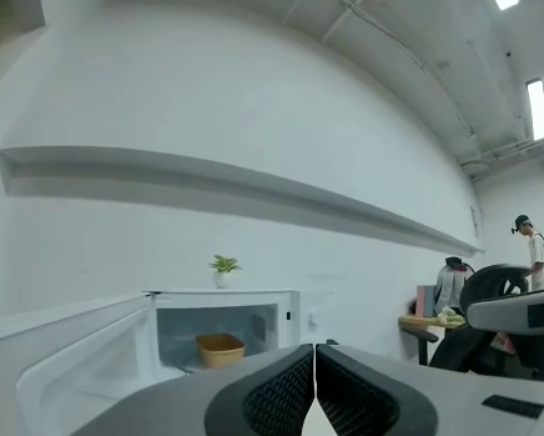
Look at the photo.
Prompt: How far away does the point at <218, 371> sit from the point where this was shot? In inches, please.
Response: Around 2.6 inches

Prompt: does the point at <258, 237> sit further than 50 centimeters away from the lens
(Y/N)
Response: Y

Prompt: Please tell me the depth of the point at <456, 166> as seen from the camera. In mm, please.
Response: Around 2284 millimeters

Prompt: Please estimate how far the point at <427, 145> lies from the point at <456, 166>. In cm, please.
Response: Around 128.3 centimeters

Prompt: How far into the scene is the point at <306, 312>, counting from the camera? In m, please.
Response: Around 0.445 meters

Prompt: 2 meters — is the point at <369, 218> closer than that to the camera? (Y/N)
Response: Y

